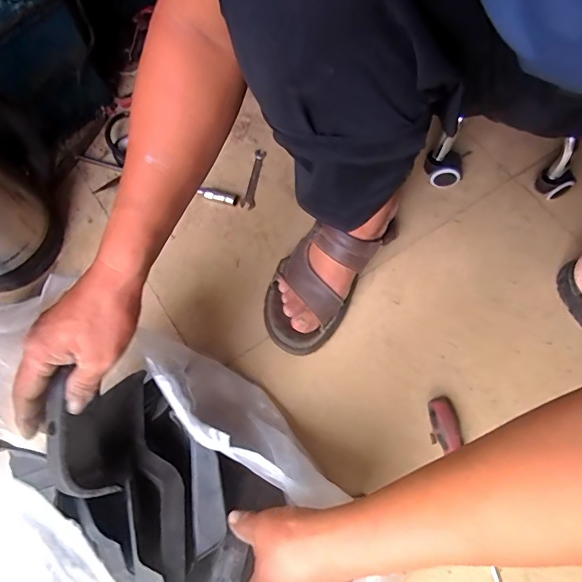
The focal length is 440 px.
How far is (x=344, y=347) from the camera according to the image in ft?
2.09

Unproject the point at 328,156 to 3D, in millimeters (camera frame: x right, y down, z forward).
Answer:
(31, -110, 359)

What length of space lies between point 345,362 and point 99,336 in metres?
0.35

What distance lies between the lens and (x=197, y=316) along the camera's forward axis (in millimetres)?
644

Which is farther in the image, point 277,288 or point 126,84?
point 126,84

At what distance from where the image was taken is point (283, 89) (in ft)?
0.88

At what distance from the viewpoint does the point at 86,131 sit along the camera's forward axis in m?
0.80

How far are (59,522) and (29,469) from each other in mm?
124

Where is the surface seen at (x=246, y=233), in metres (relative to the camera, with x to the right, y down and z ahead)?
(-0.071, -0.091, 0.704)

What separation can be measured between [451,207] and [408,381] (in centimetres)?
32.4

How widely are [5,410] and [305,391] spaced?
0.35 metres

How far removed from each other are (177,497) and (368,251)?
0.38 m

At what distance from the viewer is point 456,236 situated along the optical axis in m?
0.71

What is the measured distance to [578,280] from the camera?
2.054ft

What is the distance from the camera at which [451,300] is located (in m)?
0.67

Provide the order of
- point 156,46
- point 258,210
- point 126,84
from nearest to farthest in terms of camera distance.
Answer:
point 156,46 < point 258,210 < point 126,84

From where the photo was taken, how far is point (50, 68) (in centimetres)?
68.5

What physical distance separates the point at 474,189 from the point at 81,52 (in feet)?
2.25

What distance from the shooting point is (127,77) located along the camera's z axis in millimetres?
862

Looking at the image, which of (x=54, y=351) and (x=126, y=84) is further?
(x=126, y=84)

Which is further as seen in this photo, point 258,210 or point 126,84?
point 126,84

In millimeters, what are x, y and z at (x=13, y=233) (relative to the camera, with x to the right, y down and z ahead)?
(-384, -79, 610)

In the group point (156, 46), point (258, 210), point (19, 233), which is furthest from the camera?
point (258, 210)
